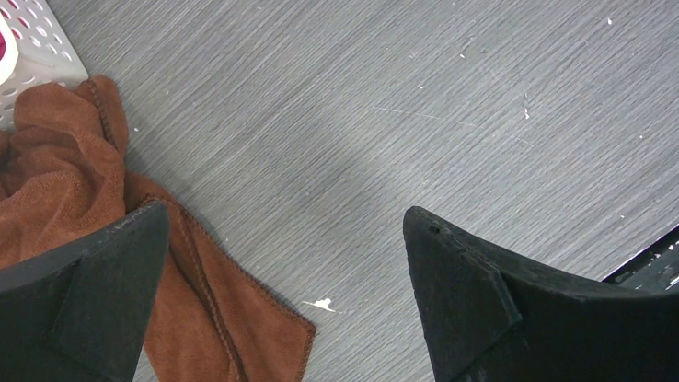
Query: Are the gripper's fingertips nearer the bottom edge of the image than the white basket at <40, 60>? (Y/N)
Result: Y.
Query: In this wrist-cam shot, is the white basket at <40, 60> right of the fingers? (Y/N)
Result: N
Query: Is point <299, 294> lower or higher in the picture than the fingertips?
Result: In the picture, point <299, 294> appears lower than the fingertips.
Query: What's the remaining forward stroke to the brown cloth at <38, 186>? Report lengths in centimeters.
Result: 5.7 centimeters.
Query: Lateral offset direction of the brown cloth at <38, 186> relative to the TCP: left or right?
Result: From what I can see, left.
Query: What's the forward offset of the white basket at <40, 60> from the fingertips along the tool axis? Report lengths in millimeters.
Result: That'd be 126 millimeters.
